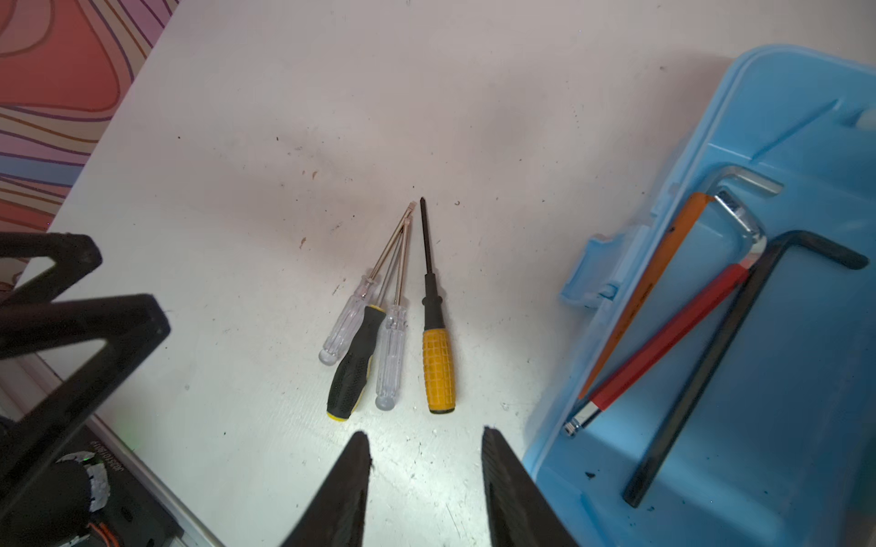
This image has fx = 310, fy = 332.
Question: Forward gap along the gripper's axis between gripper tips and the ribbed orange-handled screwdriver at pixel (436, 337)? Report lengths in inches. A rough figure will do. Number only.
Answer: 5

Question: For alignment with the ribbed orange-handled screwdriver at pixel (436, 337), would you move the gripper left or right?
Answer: right

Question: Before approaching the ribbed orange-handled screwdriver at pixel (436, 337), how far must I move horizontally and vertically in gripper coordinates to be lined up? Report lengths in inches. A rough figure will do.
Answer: right by 1; down by 2

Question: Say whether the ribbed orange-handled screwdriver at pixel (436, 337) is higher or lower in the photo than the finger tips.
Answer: higher

